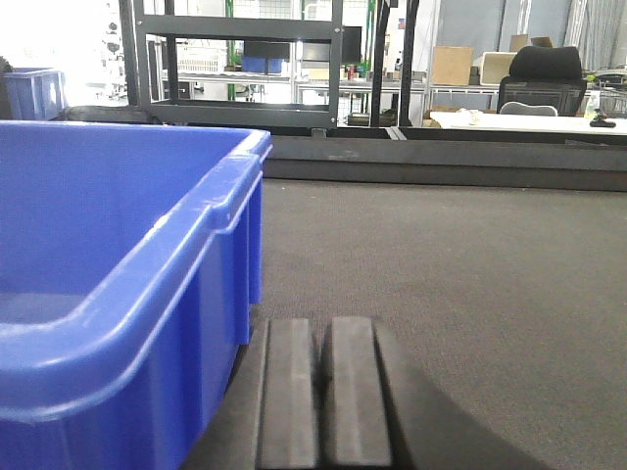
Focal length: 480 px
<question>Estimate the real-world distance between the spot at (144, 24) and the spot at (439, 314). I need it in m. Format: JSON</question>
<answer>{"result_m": 1.485}</answer>
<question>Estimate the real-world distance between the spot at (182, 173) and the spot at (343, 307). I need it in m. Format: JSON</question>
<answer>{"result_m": 0.205}</answer>
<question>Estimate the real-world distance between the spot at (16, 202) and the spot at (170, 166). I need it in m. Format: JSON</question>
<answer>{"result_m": 0.150}</answer>
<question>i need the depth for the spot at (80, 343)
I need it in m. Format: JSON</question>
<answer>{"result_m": 0.122}</answer>
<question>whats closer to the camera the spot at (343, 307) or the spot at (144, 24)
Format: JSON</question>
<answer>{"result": "spot at (343, 307)"}</answer>
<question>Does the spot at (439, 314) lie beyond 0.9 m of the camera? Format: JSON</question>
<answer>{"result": false}</answer>
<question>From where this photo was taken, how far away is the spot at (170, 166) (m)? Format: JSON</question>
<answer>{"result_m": 0.439}</answer>
